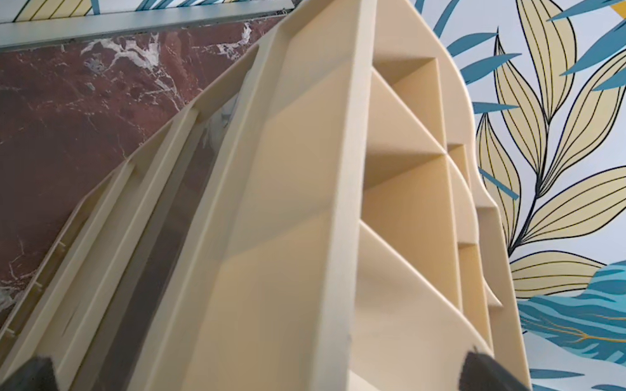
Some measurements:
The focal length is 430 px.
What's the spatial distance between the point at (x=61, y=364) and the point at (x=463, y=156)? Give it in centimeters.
18.4 centimeters

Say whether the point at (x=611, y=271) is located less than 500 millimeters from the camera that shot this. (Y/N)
N

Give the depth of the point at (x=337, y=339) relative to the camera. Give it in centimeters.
8.3 centimeters

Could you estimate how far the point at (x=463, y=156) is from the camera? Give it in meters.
0.217 meters

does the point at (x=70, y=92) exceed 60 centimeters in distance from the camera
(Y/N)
N

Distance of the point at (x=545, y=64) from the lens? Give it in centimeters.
63.1 centimeters

